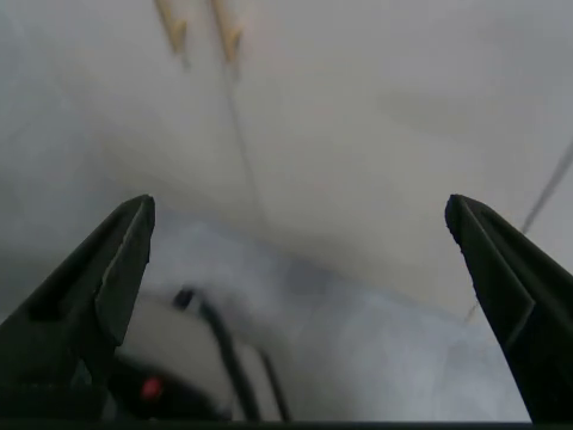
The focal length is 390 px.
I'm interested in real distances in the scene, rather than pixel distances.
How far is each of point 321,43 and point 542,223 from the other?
0.287m

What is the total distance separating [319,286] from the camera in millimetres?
830

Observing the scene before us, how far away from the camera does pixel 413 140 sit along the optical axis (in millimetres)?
398

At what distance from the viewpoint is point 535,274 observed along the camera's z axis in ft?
0.294

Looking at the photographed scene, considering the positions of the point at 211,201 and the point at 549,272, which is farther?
the point at 211,201

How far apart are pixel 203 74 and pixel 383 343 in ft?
1.919

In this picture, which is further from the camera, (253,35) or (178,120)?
(178,120)

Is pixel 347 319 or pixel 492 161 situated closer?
pixel 492 161

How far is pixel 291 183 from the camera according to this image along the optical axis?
56.9 cm

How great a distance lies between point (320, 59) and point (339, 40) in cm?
3.0

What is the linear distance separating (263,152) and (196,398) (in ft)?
1.247

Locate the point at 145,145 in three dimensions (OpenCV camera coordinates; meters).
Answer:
(-0.257, -0.127, 0.698)

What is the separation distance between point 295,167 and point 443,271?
25.5 centimetres

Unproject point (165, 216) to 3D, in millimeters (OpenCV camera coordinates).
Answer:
(-308, 4, 978)

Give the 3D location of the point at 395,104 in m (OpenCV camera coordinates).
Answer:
(0.104, -0.106, 0.375)

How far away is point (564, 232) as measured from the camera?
39.8 centimetres

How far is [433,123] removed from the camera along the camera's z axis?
14.62 inches

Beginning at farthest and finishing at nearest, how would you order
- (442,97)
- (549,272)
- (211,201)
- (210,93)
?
(211,201)
(210,93)
(442,97)
(549,272)

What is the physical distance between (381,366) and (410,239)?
1.063 feet

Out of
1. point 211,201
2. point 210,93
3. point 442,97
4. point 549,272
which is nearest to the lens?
point 549,272

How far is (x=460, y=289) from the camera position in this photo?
0.568 meters

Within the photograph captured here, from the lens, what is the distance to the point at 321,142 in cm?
46.7

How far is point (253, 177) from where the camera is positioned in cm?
60.6
